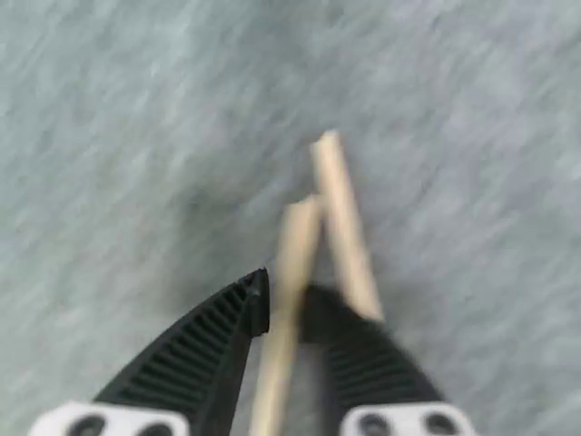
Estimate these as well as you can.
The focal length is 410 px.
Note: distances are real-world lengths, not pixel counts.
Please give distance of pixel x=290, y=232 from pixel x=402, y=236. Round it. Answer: 0.03 m.
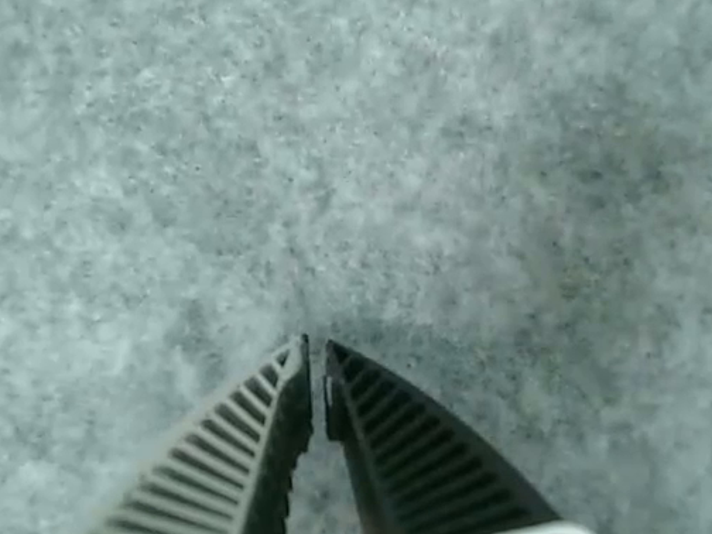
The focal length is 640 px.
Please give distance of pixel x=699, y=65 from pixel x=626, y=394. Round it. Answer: 0.07 m.
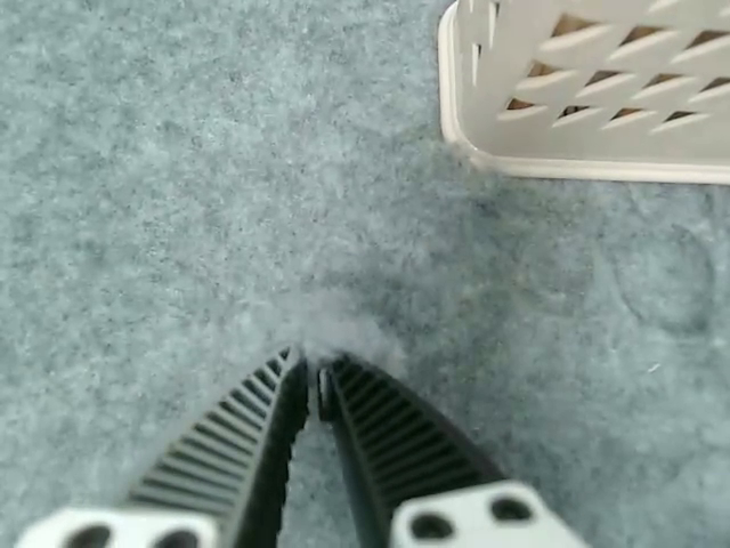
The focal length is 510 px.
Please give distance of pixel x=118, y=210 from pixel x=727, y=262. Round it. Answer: 0.19 m.
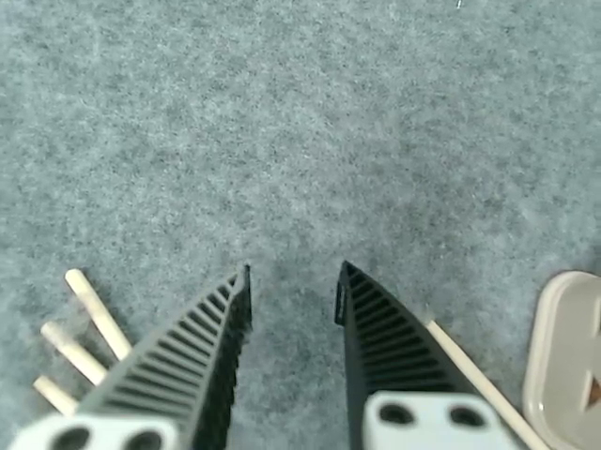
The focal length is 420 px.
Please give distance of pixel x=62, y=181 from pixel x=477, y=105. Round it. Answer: 0.17 m.
